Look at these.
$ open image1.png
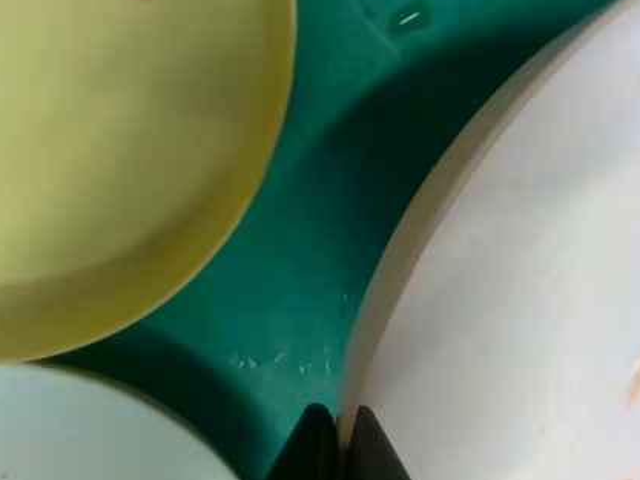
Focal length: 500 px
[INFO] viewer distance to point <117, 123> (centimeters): 14.7
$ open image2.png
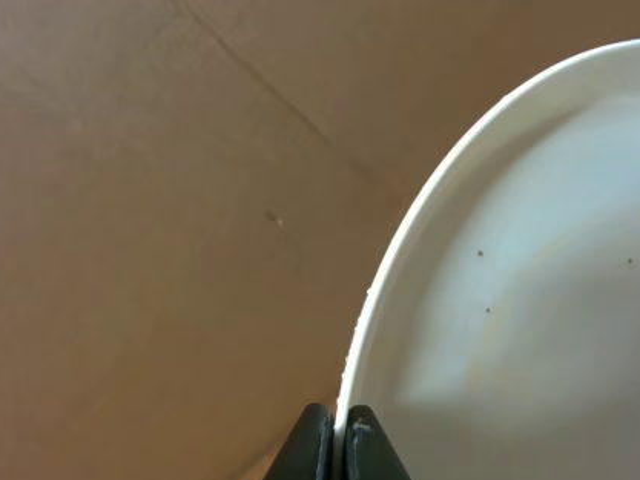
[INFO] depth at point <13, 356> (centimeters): 59.7
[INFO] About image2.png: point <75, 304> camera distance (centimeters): 57.0
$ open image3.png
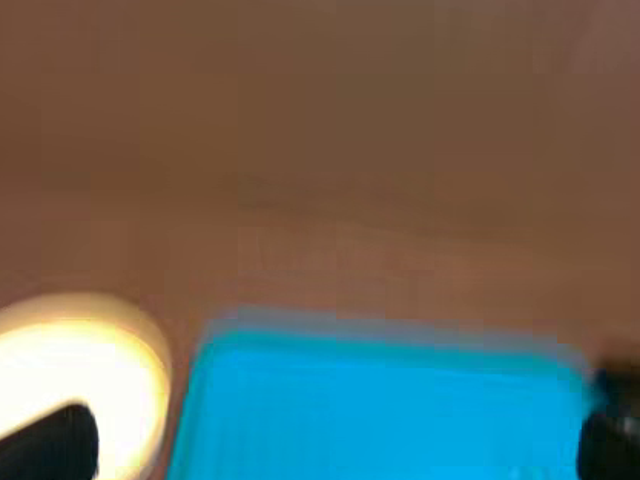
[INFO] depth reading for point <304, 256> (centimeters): 63.3
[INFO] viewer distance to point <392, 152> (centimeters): 65.6
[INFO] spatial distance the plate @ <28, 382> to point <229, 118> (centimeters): 36.3
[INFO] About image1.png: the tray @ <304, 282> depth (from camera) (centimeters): 16.5
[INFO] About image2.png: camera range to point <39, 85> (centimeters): 45.7
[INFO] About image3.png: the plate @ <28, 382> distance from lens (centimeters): 42.8
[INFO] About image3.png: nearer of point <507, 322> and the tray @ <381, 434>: tray @ <381, 434>
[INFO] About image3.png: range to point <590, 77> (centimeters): 59.5
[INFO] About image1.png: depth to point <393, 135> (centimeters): 15.2
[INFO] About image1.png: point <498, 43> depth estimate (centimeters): 14.5
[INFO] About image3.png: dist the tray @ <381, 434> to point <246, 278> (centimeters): 23.8
